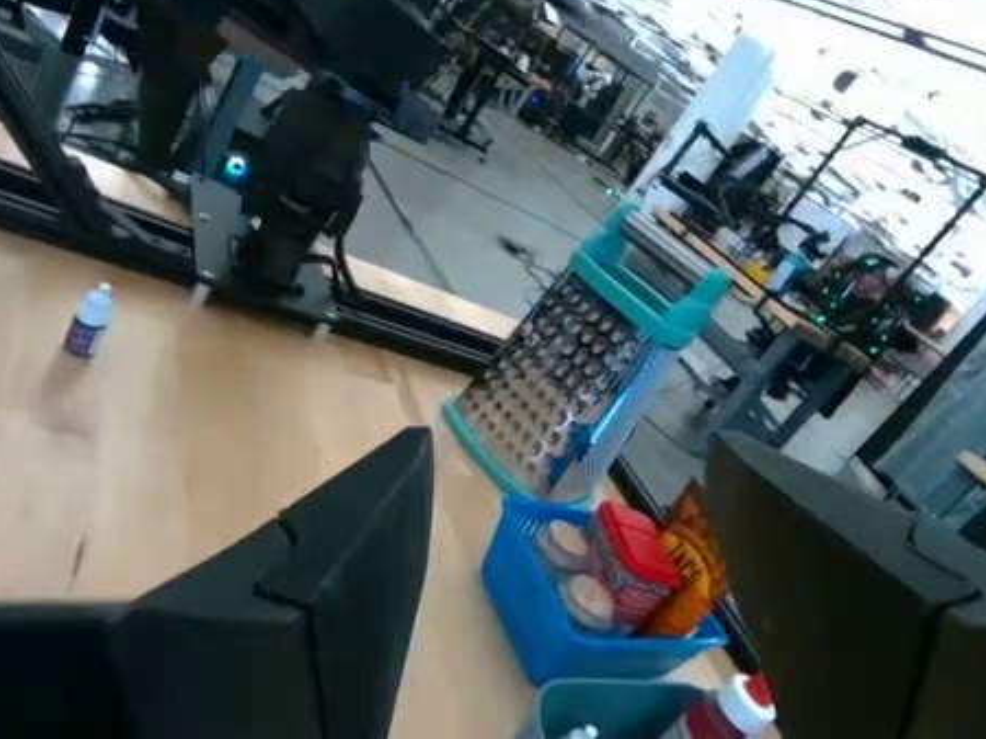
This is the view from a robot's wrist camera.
So how far away from us is the bottle @ <93, 310> in this picture?
Answer:
The depth is 43.5 centimeters.
Would the gripper still be short of the white cap @ <741, 698> after advancing 30 centimeters in the direction it points?
Answer:
no
which way in the cam pic up or down so the jaws face the white cap @ <741, 698>
Answer:
Shift down, then it points at the white cap @ <741, 698>.
Could you tell me how far to the left or right the white cap @ <741, 698> is from the fingers?
Answer:
It comes to 10.8 centimeters to the right.
If you want to line up with the bottle @ <93, 310>, is it a left or a right move?
Answer:
For the bottle @ <93, 310>, it's left.
